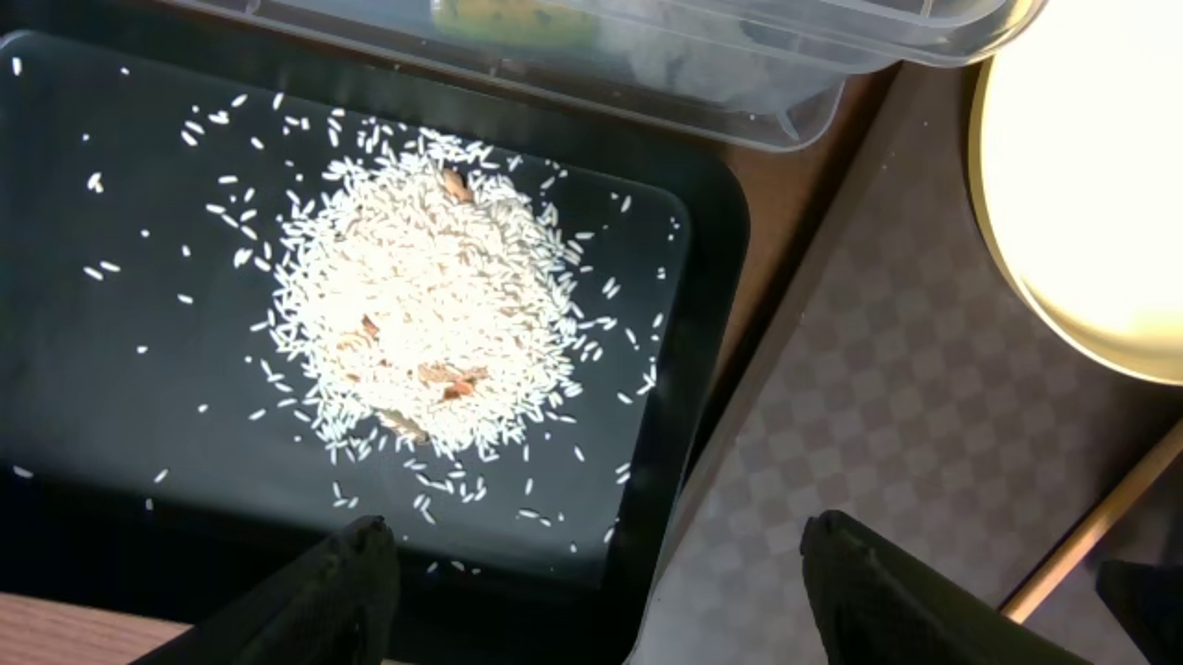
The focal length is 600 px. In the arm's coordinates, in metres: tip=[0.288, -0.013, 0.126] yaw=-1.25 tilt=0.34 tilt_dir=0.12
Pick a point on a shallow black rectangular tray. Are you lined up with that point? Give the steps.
Shallow black rectangular tray: pixel (161, 564)
Going straight down, the gripper lands at: (569, 378)
Gap right in the image ≈ -0.150 m
Gap up in the image ≈ -0.068 m
Image right, in the arm's axes = (cos(yaw), sin(yaw)) = (cos(-1.25), sin(-1.25)) = (0.315, -0.949)
Image up, in the arm's axes = (-sin(yaw), cos(yaw)) = (0.949, 0.315)
Move = gap right × image right + gap up × image up = -0.150 × (0.315, -0.949) + (-0.068) × (0.949, 0.315) = (-0.112, 0.121) m
Goal = tip + move = (0.288, -0.013) + (-0.112, 0.121) = (0.176, 0.108) m
Distance to move = √((-0.112)² + 0.121²) = 0.165 m
Lined up (within 0.02 m)? 0.165 ≥ 0.02, so no
